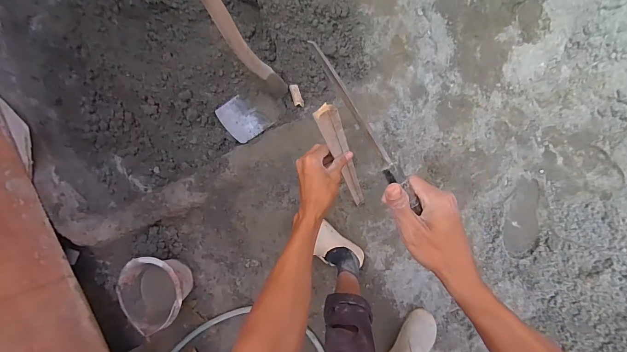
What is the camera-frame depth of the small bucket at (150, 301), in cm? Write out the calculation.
Opposite edges: (147, 256), (147, 337)
True size parallel to the image plane ≈ 29.8 cm
Apparent size = 337 - 256 = 81 px
Focal length ≈ 310 px
Distance = focal length * true size / apparent size = 310 * 29.8 / 81 = 114.0 cm
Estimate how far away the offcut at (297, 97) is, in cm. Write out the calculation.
Opposite edges: (294, 84), (301, 107)
True size parallel to the image plane ≈ 9.0 cm
Apparent size = sqrt((301 - 294)^2 + (107 - 84)^2) = 24 px
Distance = focal length * true size / apparent size = 310 * 9.0 / 24 = 116.2 cm
